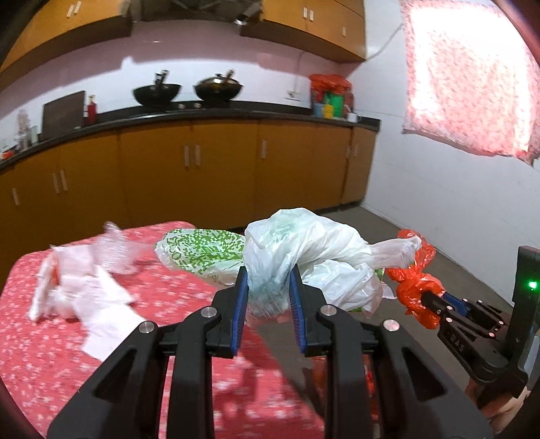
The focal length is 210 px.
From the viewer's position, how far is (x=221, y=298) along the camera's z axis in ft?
0.291

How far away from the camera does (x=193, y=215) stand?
1.128 metres

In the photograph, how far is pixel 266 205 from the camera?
1349mm

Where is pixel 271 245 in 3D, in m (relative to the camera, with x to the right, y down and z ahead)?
(0.001, 0.015, 0.118)

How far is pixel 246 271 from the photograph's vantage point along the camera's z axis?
0.378 ft

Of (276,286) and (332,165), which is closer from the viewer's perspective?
(276,286)

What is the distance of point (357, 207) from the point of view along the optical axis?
6.219 ft

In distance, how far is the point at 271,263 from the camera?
114 mm

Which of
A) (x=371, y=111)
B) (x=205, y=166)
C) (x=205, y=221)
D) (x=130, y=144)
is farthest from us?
(x=371, y=111)

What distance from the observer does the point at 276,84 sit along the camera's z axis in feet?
5.030

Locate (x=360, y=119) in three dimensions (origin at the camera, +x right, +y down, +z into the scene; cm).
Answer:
(85.7, -94.6, 166.2)

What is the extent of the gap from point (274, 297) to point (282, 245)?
0.031 m

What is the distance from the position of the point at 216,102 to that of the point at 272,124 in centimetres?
40.3

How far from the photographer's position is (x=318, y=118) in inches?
48.21

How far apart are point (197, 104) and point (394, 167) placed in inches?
62.34

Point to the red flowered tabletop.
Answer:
[50, 354]

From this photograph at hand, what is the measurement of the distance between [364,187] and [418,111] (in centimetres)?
88.4

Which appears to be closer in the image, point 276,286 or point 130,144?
point 276,286
